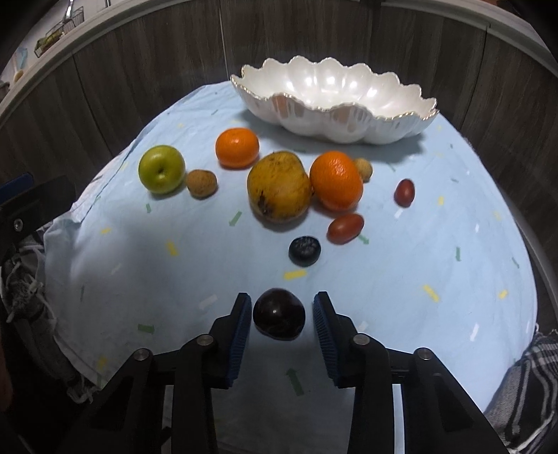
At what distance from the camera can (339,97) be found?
1.083ft

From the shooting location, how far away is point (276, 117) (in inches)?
8.27

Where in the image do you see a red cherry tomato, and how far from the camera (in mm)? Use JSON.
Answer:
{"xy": [345, 223], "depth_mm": 148}

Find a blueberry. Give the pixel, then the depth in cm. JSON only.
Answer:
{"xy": [305, 250], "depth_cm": 14.1}

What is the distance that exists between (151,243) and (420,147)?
0.334 meters

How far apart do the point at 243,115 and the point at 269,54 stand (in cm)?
33.7

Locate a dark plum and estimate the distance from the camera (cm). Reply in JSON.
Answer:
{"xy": [279, 318], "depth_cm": 10.0}

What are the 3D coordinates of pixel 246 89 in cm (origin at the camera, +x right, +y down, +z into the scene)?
(-3.5, -14.5, 19.5)

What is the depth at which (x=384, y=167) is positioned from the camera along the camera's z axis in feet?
0.692

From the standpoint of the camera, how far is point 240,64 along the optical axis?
45.8 centimetres

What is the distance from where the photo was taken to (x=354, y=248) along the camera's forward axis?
150 millimetres

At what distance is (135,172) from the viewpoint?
0.739 ft

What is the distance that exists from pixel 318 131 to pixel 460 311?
0.207m

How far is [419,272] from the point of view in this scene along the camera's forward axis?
5.24 inches

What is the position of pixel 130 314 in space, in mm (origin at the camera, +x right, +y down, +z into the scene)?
(-106, 60, 121)

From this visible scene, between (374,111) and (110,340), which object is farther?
(374,111)

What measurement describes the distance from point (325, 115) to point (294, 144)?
6.6 cm

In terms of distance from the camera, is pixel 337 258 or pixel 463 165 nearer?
pixel 337 258

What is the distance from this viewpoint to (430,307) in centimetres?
11.5

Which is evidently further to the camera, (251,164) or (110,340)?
(251,164)
